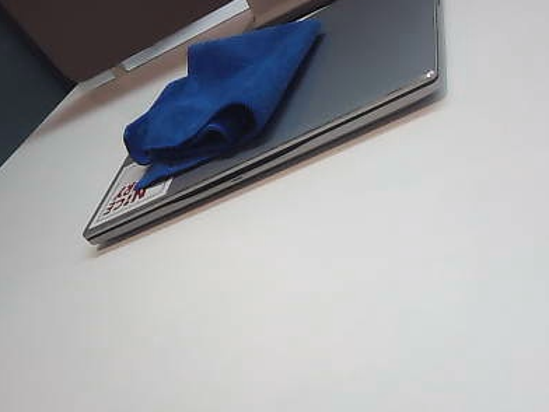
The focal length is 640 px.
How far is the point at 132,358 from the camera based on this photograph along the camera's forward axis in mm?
384

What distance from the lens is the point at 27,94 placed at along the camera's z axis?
2.959m

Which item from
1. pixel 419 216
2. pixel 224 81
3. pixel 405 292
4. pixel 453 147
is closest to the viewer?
pixel 405 292

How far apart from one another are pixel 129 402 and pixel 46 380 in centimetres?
10.2

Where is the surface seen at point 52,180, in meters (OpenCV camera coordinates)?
(-0.280, -0.032, 0.806)

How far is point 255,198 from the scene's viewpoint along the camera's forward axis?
44.9 cm

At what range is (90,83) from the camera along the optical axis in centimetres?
121.6

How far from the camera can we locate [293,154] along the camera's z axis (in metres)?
0.453

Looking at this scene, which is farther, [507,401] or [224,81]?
[224,81]

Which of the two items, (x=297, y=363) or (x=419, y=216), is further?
(x=419, y=216)

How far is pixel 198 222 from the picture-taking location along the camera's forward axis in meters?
0.473

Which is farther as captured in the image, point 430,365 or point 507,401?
point 430,365

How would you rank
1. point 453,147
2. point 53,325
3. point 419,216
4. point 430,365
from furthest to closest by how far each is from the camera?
point 53,325 → point 453,147 → point 419,216 → point 430,365

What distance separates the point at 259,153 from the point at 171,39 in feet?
2.115

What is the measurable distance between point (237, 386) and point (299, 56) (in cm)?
30.6

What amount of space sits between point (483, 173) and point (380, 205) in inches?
2.31

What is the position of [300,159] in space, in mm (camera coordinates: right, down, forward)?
(18, -33, 454)

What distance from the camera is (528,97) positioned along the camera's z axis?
1.167 feet

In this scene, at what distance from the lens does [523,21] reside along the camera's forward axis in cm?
42.4

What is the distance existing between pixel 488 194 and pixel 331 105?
16.4 centimetres

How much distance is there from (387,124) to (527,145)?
11.5cm

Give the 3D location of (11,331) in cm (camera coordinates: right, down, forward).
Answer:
(-21.5, 10.3, 51.8)

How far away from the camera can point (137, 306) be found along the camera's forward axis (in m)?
0.430
